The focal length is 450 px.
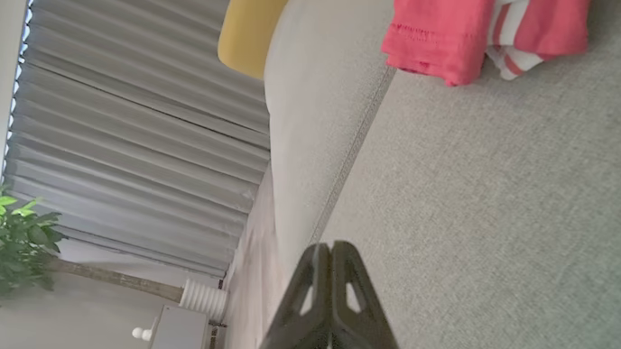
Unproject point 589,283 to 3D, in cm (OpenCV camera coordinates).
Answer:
(9.2, 3.6, 13.9)

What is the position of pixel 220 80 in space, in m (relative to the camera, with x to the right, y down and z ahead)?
(-0.716, -0.743, 3.682)

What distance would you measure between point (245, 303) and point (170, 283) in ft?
3.894

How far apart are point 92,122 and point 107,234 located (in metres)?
1.025

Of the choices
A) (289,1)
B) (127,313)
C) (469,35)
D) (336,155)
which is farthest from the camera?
(127,313)

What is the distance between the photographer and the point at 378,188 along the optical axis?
32.4 cm

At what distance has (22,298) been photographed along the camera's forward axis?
3.187 m

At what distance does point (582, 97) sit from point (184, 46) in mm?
3689

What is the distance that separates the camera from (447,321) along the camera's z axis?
0.194m

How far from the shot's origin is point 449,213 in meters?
0.222

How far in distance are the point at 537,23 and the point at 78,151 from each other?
13.538 ft

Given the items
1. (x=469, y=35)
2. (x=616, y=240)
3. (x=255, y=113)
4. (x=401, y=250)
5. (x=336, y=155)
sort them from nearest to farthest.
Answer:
(x=616, y=240), (x=469, y=35), (x=401, y=250), (x=336, y=155), (x=255, y=113)

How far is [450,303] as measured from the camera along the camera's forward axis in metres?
0.196

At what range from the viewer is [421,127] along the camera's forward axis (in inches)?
11.45

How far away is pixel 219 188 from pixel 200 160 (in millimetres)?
303

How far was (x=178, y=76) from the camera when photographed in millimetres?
3639

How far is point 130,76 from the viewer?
360.8cm

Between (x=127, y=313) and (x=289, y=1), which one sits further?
(x=127, y=313)

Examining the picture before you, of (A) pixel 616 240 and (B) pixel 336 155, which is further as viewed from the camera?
(B) pixel 336 155

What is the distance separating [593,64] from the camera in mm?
171

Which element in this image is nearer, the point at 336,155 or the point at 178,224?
the point at 336,155

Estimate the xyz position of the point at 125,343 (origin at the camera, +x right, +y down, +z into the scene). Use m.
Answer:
(-1.333, 1.210, 3.117)

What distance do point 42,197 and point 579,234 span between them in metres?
4.447
